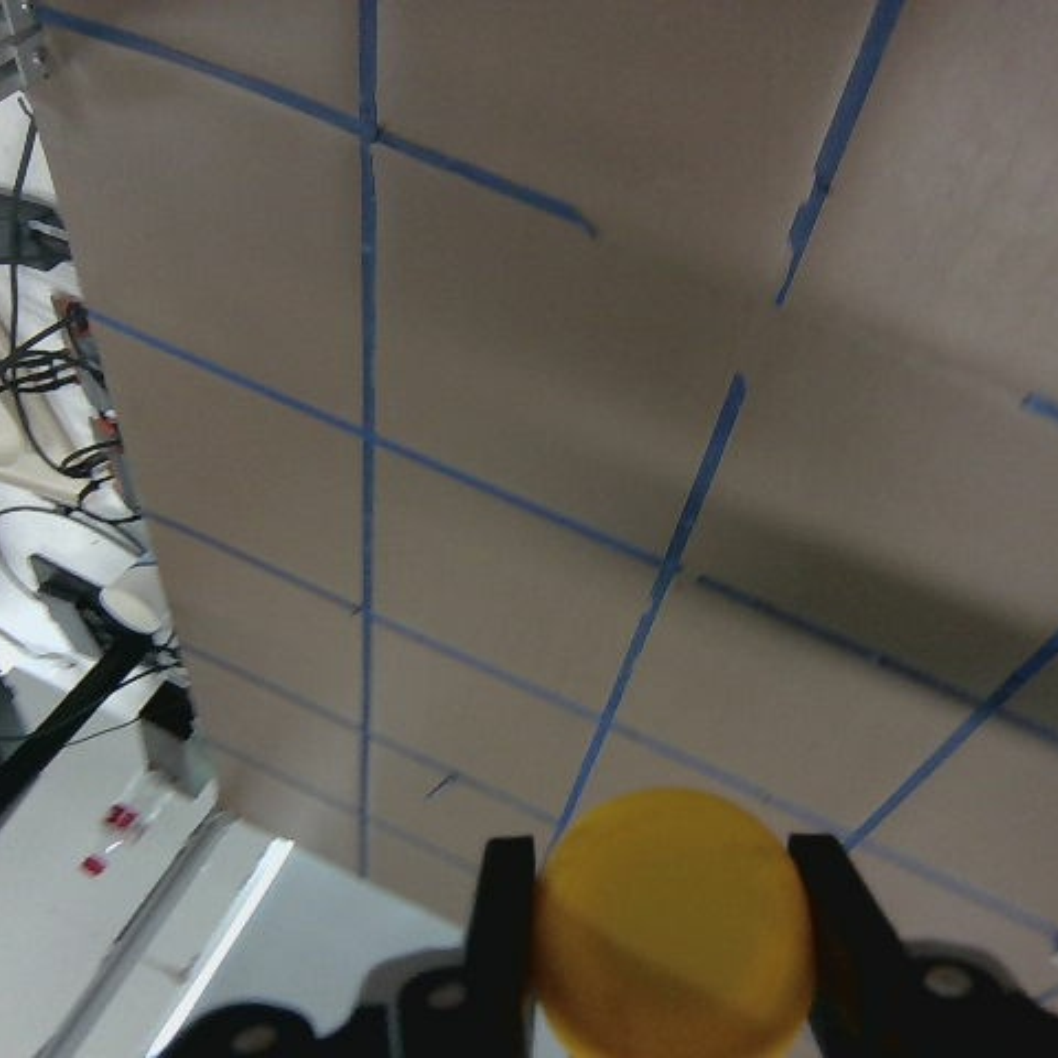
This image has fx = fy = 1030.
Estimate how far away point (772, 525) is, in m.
0.661
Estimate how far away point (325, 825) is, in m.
1.410
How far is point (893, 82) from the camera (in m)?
0.440
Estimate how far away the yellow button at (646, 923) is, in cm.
13.8
